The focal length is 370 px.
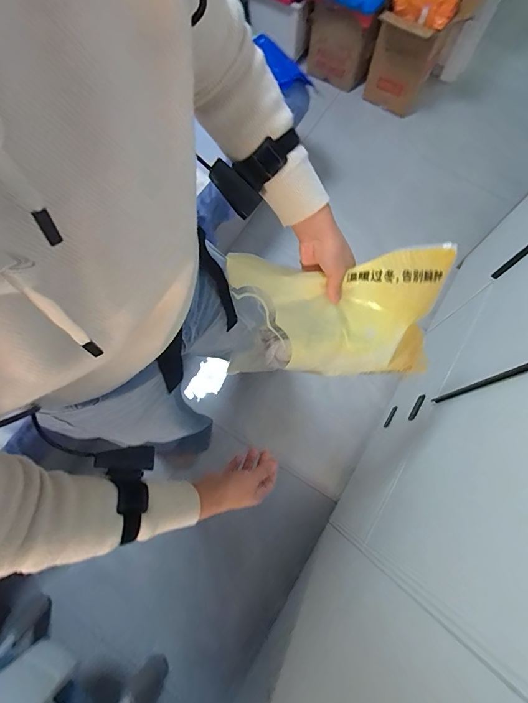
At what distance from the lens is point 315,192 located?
45.0 cm

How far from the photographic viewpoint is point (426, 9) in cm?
139.3

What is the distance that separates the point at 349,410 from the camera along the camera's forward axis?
1.377 meters

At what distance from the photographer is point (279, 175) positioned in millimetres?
437

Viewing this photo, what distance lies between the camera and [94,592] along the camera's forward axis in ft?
4.409

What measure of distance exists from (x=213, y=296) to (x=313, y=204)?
0.742 feet

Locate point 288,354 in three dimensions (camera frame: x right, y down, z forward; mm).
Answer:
(37, 4, 563)

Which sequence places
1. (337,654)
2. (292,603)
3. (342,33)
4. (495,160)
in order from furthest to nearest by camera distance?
1. (495,160)
2. (342,33)
3. (292,603)
4. (337,654)

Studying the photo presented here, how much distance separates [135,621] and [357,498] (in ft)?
2.966

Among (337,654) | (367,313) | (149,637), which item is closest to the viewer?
(367,313)

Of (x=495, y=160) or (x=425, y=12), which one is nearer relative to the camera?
(x=425, y=12)

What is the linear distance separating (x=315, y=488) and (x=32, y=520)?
1.101 metres

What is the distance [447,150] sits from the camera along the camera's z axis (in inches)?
76.59

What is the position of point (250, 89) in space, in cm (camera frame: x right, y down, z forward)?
(-1.4, -27.4, 39.0)

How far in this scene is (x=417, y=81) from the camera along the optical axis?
1.586 meters

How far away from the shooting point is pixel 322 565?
43.83 inches

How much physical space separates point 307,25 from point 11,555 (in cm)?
213.9

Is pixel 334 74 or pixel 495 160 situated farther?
pixel 495 160

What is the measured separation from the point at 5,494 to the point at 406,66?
1972mm

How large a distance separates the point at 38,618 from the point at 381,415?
1275 millimetres

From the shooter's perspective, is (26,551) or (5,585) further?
(5,585)

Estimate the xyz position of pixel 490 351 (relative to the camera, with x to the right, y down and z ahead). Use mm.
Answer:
(687, -1, 1129)

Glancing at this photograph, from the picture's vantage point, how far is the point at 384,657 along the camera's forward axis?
0.798 m
